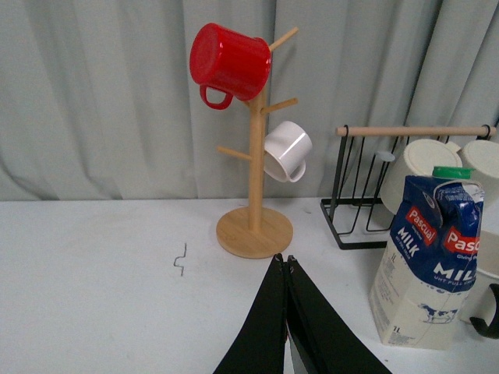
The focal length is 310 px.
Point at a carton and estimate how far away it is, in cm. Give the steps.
Pixel: (425, 276)
Endpoints: (386, 249), (475, 277)
Span in pixels = sqrt((475 - 386)**2 + (277 - 249)**2) = 93 px
Physical span ~ 9.2 cm
Depth = focal length * physical span / span in pixels = 310 * 9.2 / 93 = 30.7 cm
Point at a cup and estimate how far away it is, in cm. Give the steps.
Pixel: (229, 61)
Endpoints: (189, 58), (265, 82)
Span in pixels = sqrt((265 - 189)**2 + (82 - 58)**2) = 80 px
Physical span ~ 8.9 cm
Depth = focal length * physical span / span in pixels = 310 * 8.9 / 80 = 34.5 cm
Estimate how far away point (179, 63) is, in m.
0.446
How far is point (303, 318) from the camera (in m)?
0.072
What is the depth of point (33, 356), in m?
0.334
